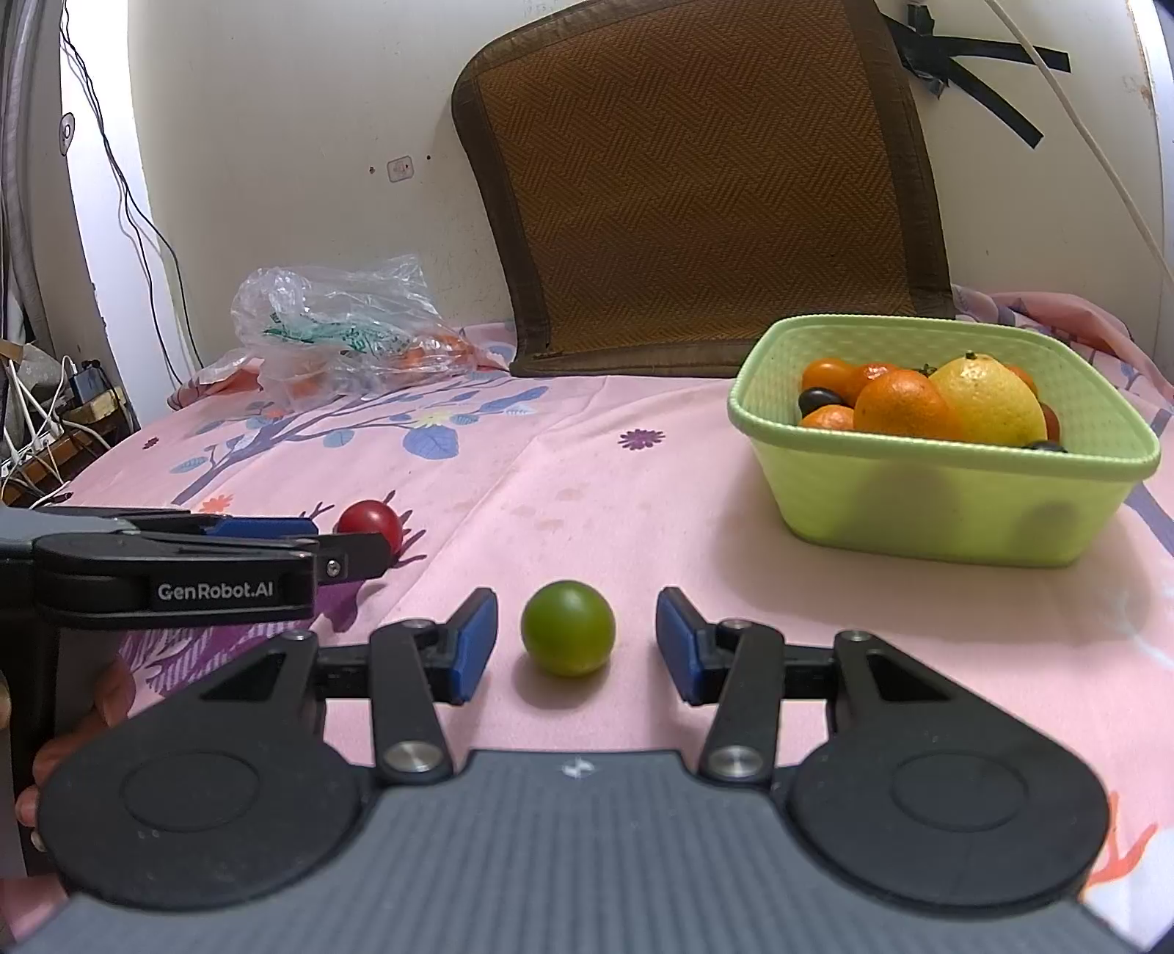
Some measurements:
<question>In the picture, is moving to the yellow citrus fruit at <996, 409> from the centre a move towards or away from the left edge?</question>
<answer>Away from</answer>
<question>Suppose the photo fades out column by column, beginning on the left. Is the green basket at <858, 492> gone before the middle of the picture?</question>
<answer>No</answer>
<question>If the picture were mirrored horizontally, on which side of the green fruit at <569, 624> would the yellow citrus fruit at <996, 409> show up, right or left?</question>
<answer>Left</answer>
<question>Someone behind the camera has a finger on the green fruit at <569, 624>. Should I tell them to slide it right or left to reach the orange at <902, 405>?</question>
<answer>Right</answer>
